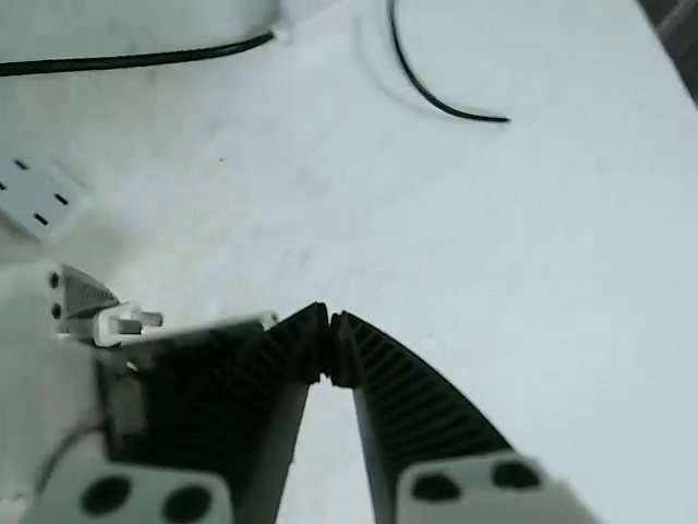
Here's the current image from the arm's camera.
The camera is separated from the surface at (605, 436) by 33 centimetres.
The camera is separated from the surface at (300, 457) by 27 centimetres.
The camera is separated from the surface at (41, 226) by 22 centimetres.
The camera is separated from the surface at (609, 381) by 32 centimetres.
